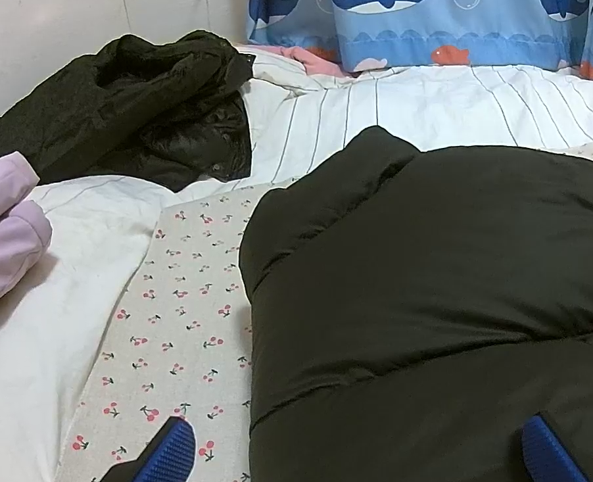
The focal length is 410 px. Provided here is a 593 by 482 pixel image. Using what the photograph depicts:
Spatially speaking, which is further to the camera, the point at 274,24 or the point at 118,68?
the point at 274,24

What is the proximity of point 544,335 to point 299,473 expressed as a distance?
4.47 inches

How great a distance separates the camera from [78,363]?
0.320m

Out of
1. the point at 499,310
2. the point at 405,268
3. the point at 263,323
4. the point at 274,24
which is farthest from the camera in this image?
the point at 274,24

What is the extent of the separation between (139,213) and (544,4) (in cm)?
107.9

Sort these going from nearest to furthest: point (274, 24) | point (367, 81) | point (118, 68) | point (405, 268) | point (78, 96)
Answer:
point (405, 268) < point (78, 96) < point (118, 68) < point (367, 81) < point (274, 24)

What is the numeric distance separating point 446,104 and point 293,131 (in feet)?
0.997

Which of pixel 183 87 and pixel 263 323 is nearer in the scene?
pixel 263 323

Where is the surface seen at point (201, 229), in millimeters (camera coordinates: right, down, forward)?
(-129, -18, 543)

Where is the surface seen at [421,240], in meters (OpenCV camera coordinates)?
(0.058, -0.001, 0.184)

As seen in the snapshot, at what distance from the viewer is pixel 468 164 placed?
21.0 cm

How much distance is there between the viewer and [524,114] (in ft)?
2.190

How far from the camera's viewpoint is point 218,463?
0.263m

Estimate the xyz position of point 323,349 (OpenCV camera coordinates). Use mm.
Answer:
(11, 47, 171)

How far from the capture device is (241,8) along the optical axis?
1.040 meters

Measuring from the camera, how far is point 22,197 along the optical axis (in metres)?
0.338

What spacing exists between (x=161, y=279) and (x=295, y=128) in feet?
1.390

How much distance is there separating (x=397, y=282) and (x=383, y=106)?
664mm

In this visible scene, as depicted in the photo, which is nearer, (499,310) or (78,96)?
(499,310)

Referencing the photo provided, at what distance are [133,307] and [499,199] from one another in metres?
0.378

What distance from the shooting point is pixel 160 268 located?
1.574 feet

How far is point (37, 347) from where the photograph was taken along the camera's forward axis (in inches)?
11.79

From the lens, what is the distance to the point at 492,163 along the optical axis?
0.202 meters
